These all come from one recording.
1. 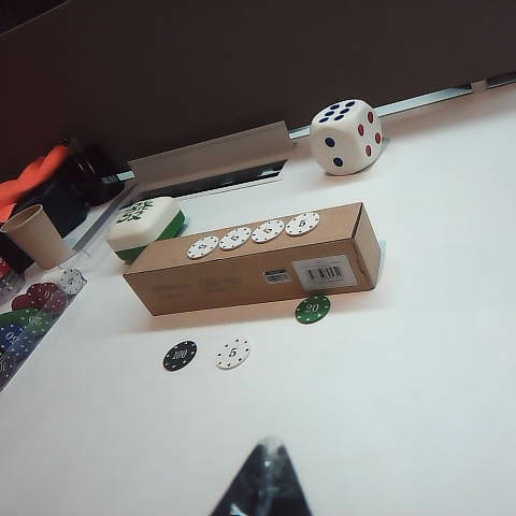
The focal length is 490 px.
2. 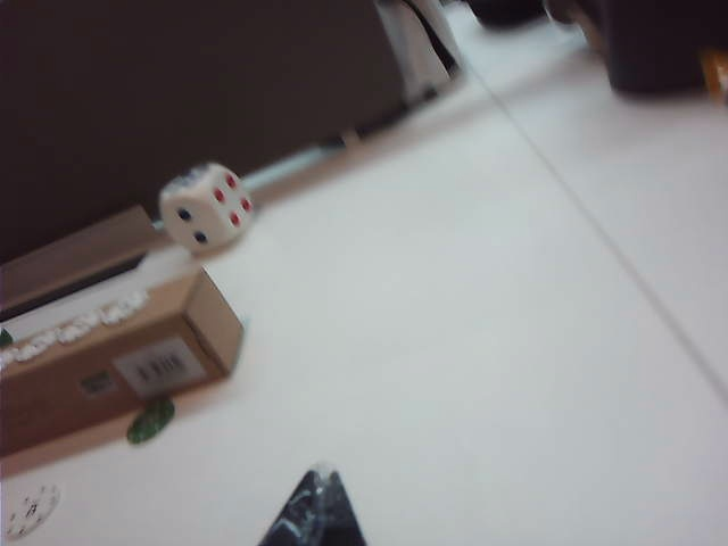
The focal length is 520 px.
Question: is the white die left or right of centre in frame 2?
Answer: Left.

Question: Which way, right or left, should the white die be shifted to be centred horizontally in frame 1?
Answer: Left.

